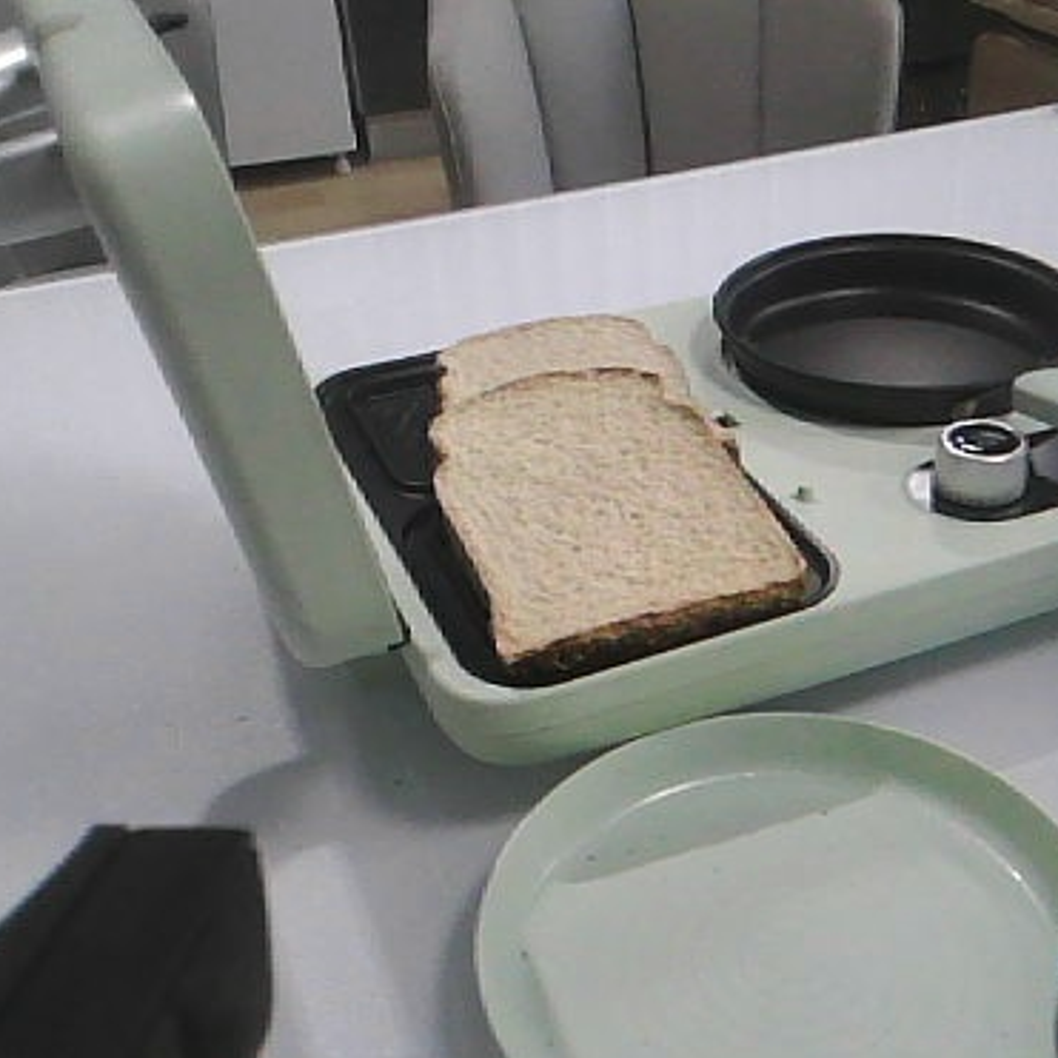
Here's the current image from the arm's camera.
1. In photo terms, if a rope tied to the green plate at pixel x=771, y=936 is pulled rightwards, does the green plate at pixel x=771, y=936 move away from the centre or toward the centre?
Away from the centre.
2. Does the part of the green plate at pixel x=771, y=936 lie within pixel columns width / 2 to width?
Yes.
